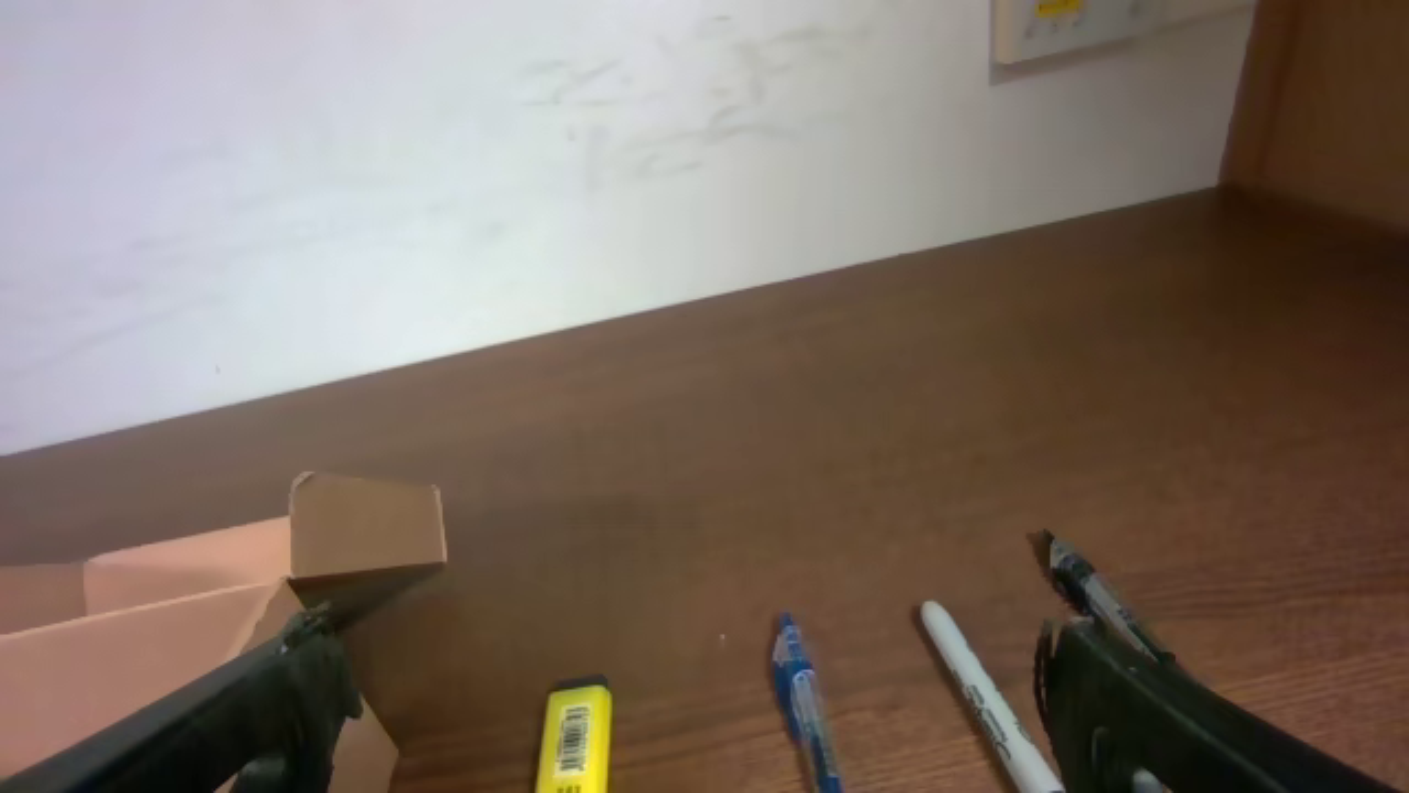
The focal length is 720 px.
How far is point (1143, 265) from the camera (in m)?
0.54
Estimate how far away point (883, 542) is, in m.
0.34
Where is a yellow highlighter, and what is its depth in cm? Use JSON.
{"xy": [575, 750], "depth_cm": 25.9}
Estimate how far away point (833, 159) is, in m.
0.59
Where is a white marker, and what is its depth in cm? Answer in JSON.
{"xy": [1000, 725], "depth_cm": 24.4}
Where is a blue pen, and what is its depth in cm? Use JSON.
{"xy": [795, 679], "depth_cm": 27.6}
